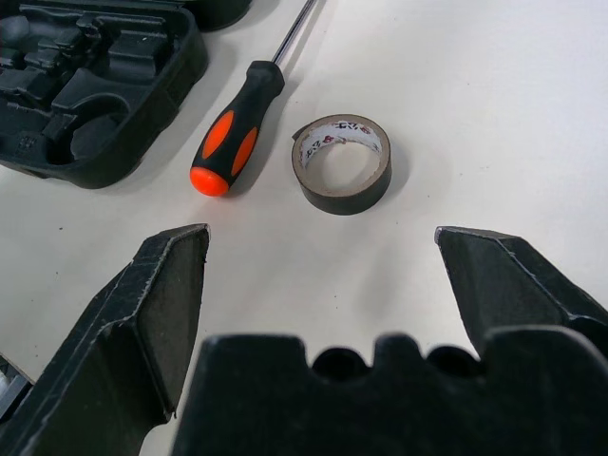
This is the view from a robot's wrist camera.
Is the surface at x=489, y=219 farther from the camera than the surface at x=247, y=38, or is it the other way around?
The surface at x=247, y=38.

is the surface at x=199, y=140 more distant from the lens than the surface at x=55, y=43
No.

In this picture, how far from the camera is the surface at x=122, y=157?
~23.3 cm.

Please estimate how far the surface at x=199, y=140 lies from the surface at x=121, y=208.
~6.3 cm.

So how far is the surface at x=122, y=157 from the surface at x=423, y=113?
~17.9 cm.

